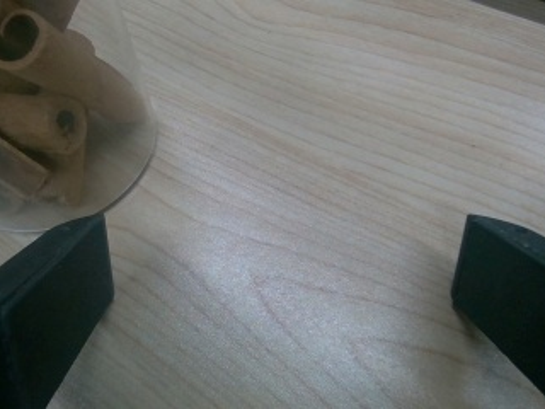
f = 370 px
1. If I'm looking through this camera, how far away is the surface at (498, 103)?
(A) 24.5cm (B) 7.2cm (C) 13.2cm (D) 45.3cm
(C) 13.2cm
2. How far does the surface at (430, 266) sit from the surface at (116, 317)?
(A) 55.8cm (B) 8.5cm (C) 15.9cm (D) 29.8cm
(B) 8.5cm
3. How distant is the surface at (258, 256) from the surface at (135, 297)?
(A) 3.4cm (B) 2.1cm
(A) 3.4cm
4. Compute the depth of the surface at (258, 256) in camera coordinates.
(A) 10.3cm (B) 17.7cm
(A) 10.3cm
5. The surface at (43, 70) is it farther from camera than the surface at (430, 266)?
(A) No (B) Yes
(A) No
